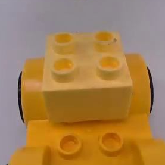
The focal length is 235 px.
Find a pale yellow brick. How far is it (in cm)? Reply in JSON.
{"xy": [87, 89], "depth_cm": 8.4}
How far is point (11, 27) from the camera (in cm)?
17.5
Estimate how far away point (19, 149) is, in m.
0.084
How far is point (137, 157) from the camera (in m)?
0.083
